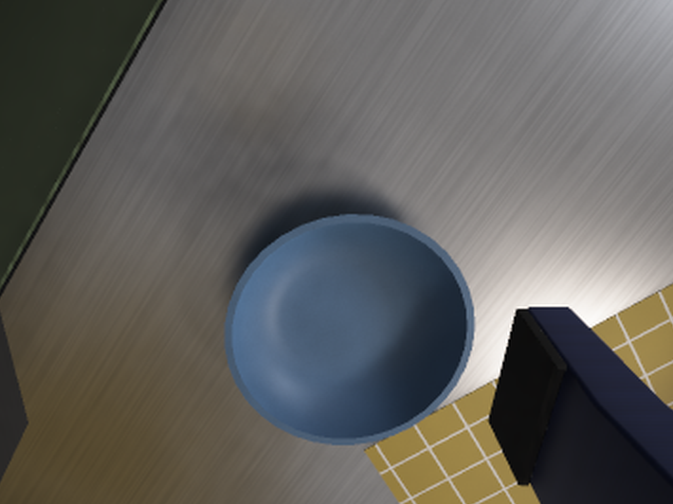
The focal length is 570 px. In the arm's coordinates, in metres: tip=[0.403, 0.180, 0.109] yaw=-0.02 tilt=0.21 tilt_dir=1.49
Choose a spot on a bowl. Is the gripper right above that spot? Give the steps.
Bowl: pixel (349, 330)
Going straight down, the gripper lands at: (255, 196)
Offset right in the image ≈ 0.040 m
Offset up in the image ≈ -0.056 m
Image right, in the arm's axes = (cos(yaw), sin(yaw)) = (cos(-0.02), sin(-0.02)) = (1.000, -0.020)
Image up, in the arm's axes = (-sin(yaw), cos(yaw)) = (0.020, 1.000)
Move = offset right * image right + offset up * image up = 0.040 * (1.000, -0.020) + (-0.056) * (0.020, 1.000) = (0.039, -0.057) m
New position = tip + move = (0.403, 0.180) + (0.039, -0.057) = (0.442, 0.123) m
Distance to move = sqrt(0.039^2 + (-0.057)^2) = 0.069 m
Lined up (within 0.02 m)? 0.069 >= 0.02, so no
